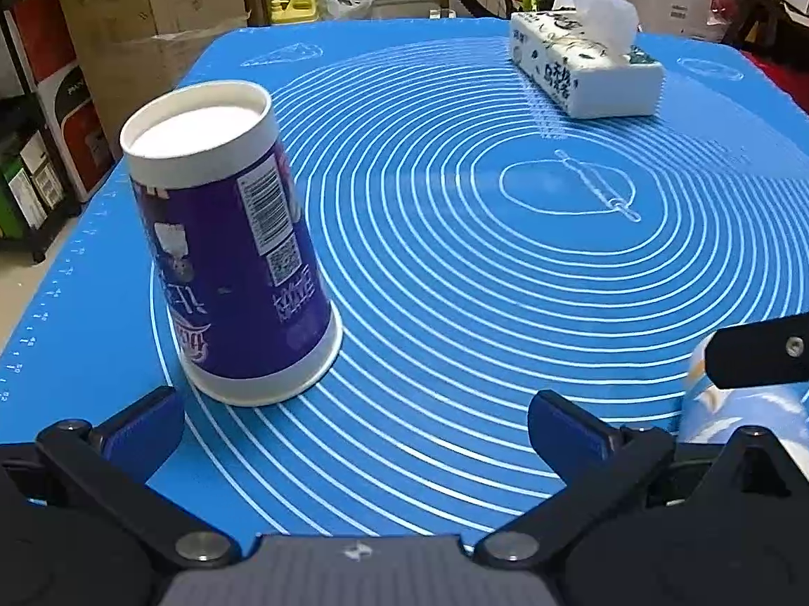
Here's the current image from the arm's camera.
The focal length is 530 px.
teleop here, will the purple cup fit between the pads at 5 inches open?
Yes

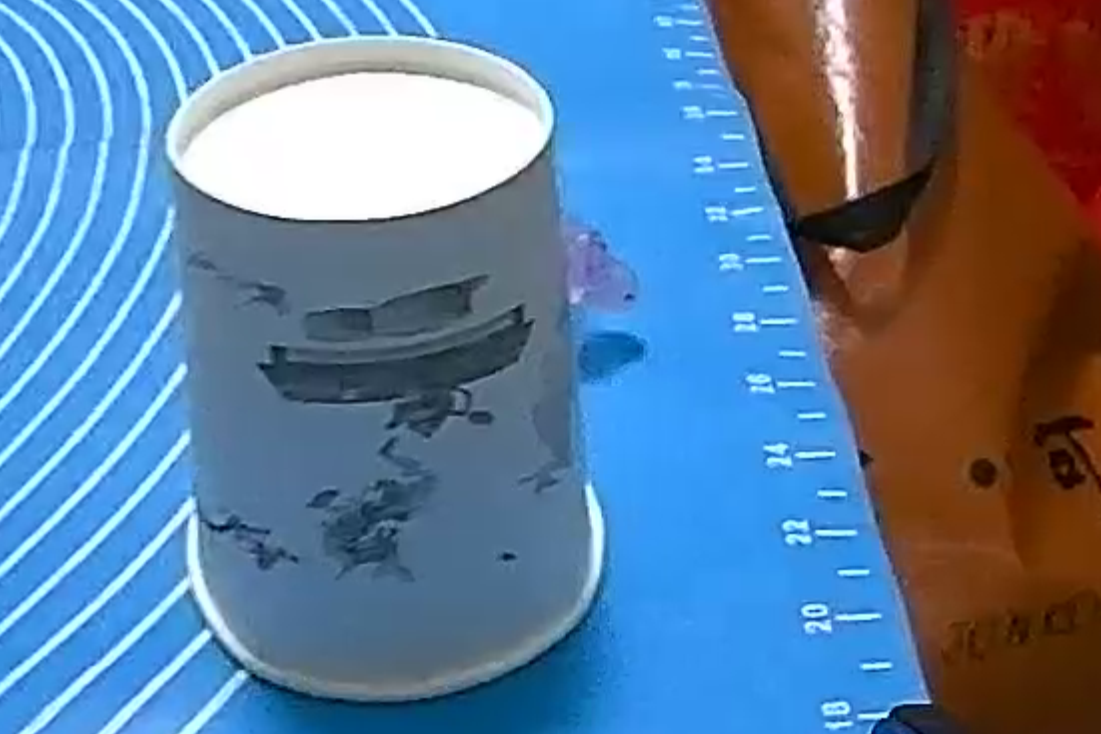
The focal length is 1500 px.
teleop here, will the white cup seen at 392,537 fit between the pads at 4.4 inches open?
Yes

